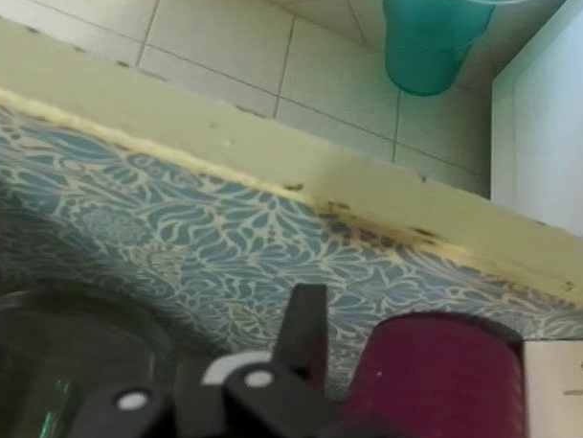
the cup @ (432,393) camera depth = 22.2 cm
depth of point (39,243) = 23.3 cm
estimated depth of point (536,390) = 24.2 cm
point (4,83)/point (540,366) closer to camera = Point (4,83)
